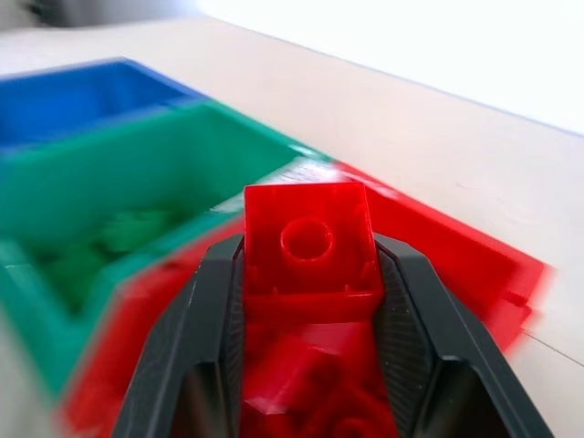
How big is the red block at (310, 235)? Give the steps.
Real span ≈ 3.4 cm
Opposite edges: (309, 185), (314, 322)
Span in the image = √((314 − 309)² + (322 − 185)²) = 137 px
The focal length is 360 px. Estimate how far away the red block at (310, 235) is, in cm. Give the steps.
Distance = focal length × real span / span in the image = 360 × 3.4 / 137 = 8.9 cm
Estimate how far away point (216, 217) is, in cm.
16.8
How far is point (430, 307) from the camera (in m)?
0.06
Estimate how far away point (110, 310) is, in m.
0.13
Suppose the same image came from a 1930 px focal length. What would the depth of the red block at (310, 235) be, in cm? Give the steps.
Distance = focal length × real span / span in the image = 1930 × 3.4 / 137 = 47.9 cm
